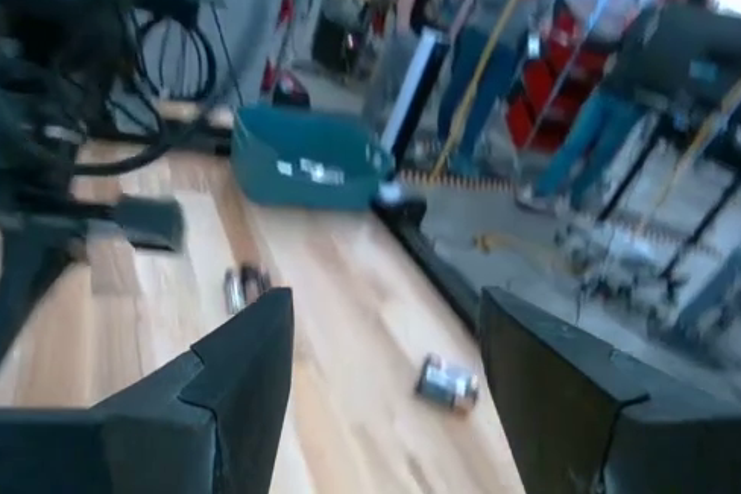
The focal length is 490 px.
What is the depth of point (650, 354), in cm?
235.0
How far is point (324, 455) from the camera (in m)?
0.338
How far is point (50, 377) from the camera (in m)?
0.320
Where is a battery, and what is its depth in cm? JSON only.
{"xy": [445, 383], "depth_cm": 42.0}
